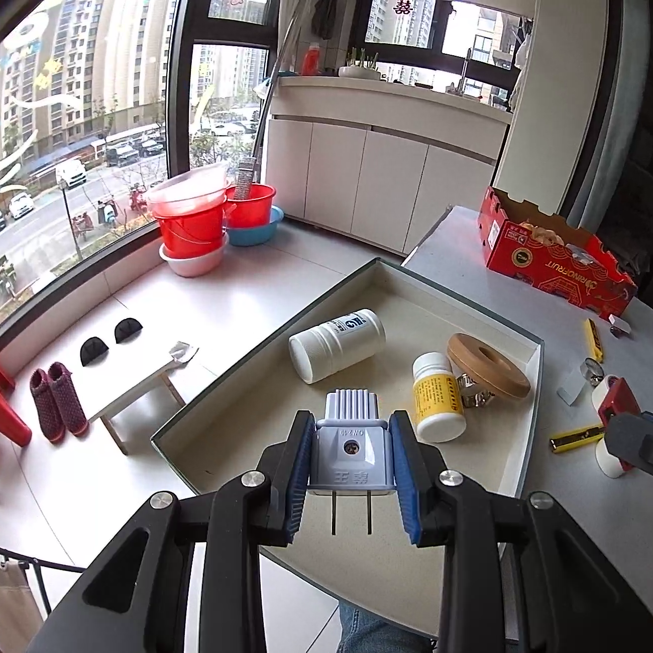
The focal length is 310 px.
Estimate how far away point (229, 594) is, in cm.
4.0
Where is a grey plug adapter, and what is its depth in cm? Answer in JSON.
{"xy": [351, 450], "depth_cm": 10.6}
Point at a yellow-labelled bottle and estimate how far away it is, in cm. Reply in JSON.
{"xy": [436, 397], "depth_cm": 20.3}
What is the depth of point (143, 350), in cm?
65.5
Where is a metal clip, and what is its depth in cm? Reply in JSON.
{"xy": [473, 395], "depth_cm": 23.8}
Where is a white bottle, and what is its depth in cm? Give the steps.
Position in the image: (335, 344)
Opposite edges: (293, 364), (381, 323)
Size in the image = √((381 - 293)² + (364 - 323)²) = 97 px
Physical size ≈ 7.5 cm
Depth = focal length · physical size / size in the image = 310 · 7.5 / 97 = 24.0 cm
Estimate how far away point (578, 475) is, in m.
0.205
